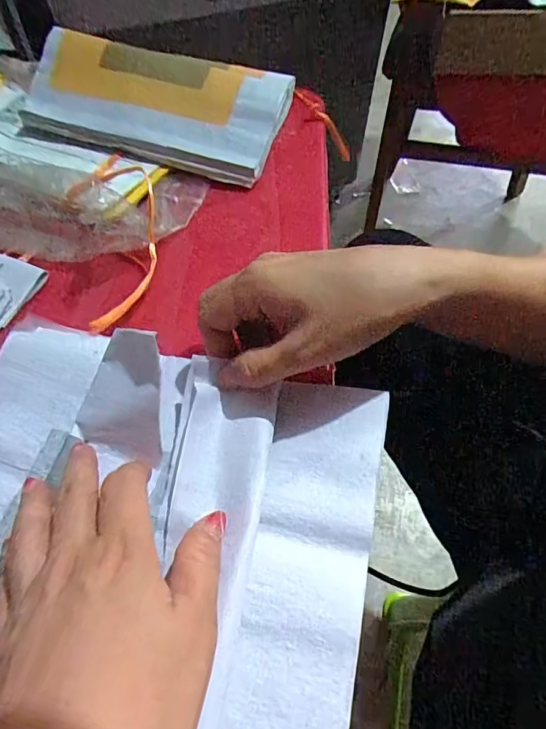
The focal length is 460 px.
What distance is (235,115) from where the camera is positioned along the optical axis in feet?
1.336

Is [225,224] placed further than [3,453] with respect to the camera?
Yes

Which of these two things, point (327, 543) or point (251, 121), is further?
point (251, 121)

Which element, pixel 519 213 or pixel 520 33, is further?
pixel 519 213

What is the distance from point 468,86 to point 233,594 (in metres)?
0.744

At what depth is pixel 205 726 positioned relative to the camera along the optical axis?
7.50 inches

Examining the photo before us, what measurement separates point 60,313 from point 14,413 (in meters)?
0.093

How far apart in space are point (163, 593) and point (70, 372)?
165 millimetres

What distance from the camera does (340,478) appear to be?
9.65 inches

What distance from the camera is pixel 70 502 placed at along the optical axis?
20.8 cm

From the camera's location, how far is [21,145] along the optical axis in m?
0.433

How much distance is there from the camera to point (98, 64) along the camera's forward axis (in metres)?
0.434

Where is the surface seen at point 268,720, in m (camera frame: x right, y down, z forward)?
(-0.002, 0.148, 0.191)

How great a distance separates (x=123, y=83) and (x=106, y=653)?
1.519ft

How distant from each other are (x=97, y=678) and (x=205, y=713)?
0.083 metres

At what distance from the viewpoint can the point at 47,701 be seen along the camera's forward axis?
13.0 cm

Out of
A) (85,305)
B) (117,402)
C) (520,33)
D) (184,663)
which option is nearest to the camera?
(184,663)

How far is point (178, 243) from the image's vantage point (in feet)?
1.223

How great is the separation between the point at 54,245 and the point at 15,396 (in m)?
0.146

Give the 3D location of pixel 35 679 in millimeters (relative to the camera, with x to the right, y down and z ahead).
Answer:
(-70, 93, 136)

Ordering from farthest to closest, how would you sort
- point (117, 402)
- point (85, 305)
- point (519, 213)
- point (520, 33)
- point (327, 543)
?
point (519, 213), point (520, 33), point (85, 305), point (117, 402), point (327, 543)

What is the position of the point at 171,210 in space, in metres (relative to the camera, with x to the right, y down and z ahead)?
(-0.087, -0.131, 0.391)

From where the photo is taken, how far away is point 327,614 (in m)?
0.209
